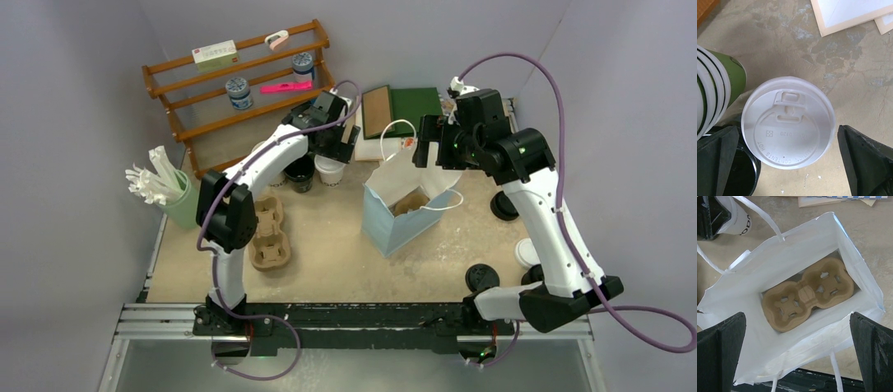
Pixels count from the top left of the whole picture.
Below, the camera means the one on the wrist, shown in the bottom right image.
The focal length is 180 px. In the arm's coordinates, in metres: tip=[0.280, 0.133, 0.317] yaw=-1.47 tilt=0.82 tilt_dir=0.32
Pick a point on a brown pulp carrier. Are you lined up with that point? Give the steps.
Brown pulp carrier: at (809, 294)
Spot straight below the gripper: (825, 291)
Error right in the picture ≈ -0.036 m
Error up in the picture ≈ -0.005 m
Picture right, in the arm's axes = (cos(yaw), sin(yaw)) = (cos(-1.47), sin(-1.47)) = (0.101, -0.995)
Picture up, in the arm's axes = (-sin(yaw), cos(yaw)) = (0.995, 0.101)
Move = error right × picture right + error up × picture up = -0.036 × (0.101, -0.995) + (-0.005) × (0.995, 0.101) = (-0.009, 0.035) m
Target = tip + move = (0.280, 0.133) + (-0.009, 0.035) = (0.271, 0.168) m
Distance to move = √((-0.009)² + 0.035²) = 0.036 m
Lined up (within 0.02 m)? 0.036 ≥ 0.02, so no
